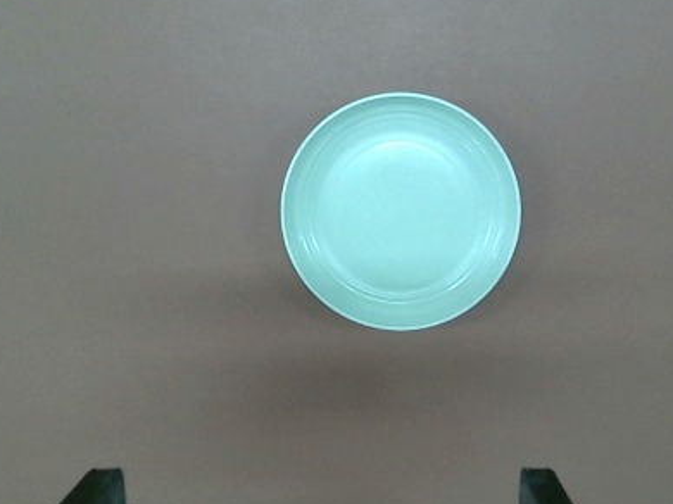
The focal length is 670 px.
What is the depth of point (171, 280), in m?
0.589
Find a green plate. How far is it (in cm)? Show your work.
Position in the image: (401, 204)
Edge pixels: (282, 211), (520, 211)
Size in the image = 520 − 282 = 238 px
True size ≈ 19.6 cm
Distance from the camera = focal length × true size ÷ size in the image = 670 × 19.6 ÷ 238 = 55.2 cm
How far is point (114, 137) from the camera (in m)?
0.571
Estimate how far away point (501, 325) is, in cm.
58.7
